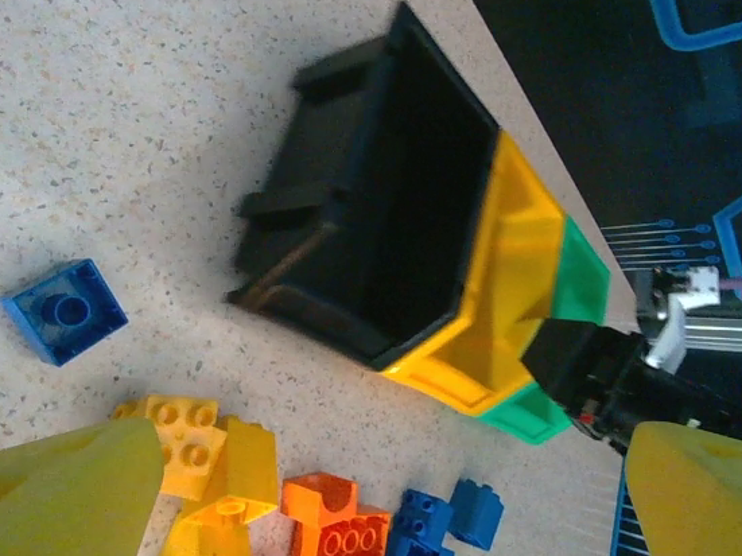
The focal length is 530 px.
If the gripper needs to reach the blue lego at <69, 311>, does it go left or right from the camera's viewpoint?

left

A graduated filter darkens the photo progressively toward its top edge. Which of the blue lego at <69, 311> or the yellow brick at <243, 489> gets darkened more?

the blue lego

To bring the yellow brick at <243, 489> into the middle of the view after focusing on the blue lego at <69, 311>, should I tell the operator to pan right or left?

right

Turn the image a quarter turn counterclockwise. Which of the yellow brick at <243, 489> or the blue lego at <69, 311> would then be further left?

the blue lego

